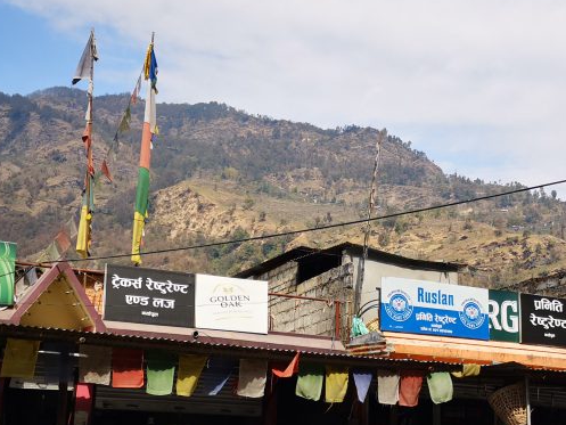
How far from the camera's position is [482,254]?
69.0 m

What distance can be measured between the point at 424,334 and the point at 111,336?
31.3 feet

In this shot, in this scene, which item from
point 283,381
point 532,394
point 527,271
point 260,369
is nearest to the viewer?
point 260,369

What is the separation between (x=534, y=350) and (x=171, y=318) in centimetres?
911

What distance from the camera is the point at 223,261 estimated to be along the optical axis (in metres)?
76.7

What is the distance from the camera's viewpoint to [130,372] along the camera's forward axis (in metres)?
10.4

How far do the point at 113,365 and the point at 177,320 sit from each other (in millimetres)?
6651

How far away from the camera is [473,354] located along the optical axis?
18.1 metres

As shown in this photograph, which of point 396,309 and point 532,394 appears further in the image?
point 396,309

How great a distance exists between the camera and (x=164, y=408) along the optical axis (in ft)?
50.8

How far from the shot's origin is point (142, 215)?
19.8m

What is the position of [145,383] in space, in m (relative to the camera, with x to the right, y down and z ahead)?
(-1.83, 2.31, 10.55)

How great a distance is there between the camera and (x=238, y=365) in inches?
441

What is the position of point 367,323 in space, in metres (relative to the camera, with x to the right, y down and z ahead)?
(2.20, 2.89, 19.99)

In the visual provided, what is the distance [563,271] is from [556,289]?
720 mm

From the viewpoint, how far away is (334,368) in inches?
449

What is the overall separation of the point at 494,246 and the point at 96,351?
63.9m

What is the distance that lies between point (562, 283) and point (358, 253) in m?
9.24

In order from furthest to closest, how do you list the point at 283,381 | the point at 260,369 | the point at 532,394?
1. the point at 283,381
2. the point at 532,394
3. the point at 260,369

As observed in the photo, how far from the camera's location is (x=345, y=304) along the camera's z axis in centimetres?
2128

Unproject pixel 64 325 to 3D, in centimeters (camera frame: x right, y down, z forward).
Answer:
(-385, 203, 1420)

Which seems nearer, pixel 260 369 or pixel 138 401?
pixel 260 369

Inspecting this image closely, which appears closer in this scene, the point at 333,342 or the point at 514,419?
the point at 514,419
